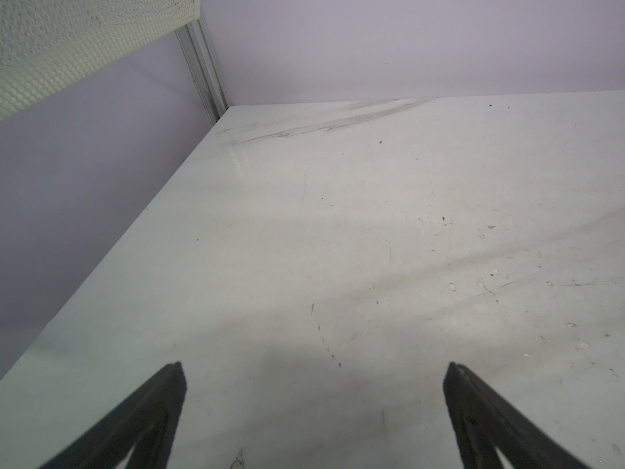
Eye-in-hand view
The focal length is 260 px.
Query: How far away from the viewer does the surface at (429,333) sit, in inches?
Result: 6.4 inches
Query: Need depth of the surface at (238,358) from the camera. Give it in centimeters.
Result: 17.0 centimeters
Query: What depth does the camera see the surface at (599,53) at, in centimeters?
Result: 30.7 centimeters
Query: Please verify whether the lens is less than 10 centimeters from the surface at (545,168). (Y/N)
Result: N
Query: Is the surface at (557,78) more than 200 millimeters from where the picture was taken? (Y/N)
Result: Y
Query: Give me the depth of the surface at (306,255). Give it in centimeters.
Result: 21.5 centimeters
